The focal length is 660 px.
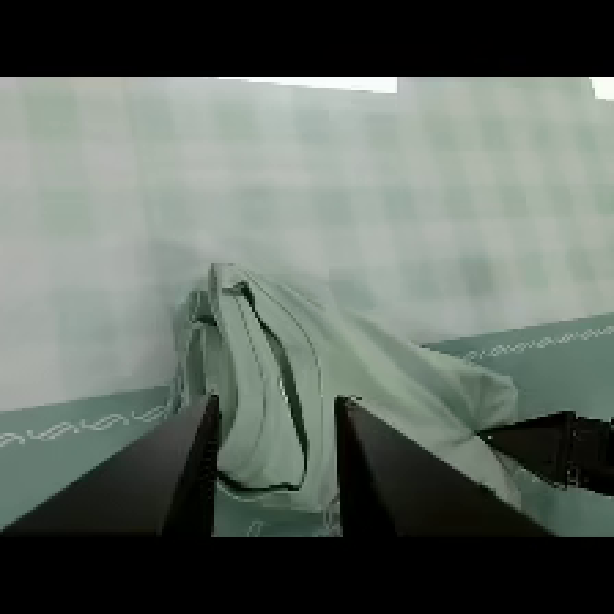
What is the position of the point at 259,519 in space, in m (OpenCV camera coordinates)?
(-0.020, 0.149, 0.484)

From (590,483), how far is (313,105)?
0.392 m

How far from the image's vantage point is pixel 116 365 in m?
0.464

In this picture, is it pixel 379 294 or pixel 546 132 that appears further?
pixel 546 132

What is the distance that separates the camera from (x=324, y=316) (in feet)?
1.741

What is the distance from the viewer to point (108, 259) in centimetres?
48.0

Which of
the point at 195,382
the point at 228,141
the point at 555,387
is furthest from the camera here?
the point at 555,387

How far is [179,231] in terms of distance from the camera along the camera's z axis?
511 mm

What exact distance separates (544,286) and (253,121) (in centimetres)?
34.8

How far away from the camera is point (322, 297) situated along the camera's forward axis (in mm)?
557

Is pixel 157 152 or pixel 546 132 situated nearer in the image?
pixel 157 152

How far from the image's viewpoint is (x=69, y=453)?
43.6cm

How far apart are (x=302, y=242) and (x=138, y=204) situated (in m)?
0.142

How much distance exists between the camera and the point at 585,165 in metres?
0.768

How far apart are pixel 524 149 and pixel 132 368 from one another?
503 mm

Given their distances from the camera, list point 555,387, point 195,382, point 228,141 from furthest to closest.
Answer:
point 555,387 > point 228,141 > point 195,382

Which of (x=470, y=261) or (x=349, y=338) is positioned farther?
(x=470, y=261)

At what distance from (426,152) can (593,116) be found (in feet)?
0.939

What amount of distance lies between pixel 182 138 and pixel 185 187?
4.3 centimetres

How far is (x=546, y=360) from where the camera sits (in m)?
0.664

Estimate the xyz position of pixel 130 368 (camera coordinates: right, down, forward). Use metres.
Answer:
(-0.111, 0.036, 0.468)

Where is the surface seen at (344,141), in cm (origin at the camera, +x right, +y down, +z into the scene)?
(5.4, -16.4, 60.9)

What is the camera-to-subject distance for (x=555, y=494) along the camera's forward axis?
0.625m
